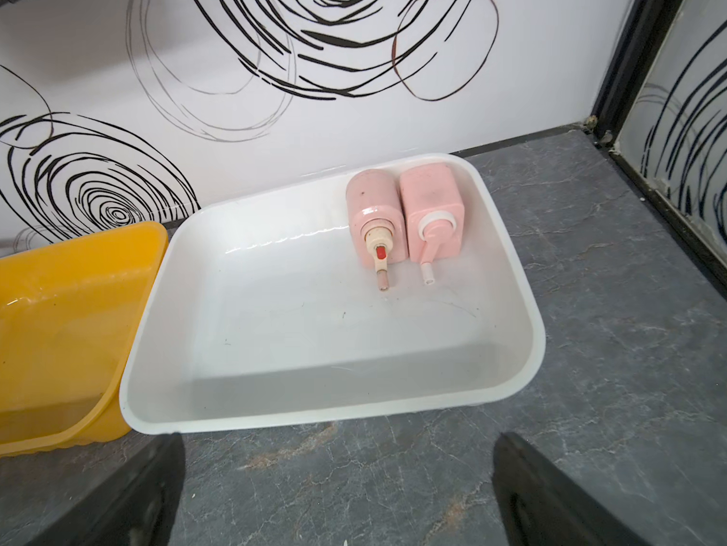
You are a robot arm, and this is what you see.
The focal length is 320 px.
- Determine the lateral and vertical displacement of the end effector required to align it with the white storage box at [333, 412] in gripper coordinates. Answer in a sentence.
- Move 3mm to the left and 101mm down.
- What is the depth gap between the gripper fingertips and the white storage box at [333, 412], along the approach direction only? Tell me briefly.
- About 99mm, forward only.
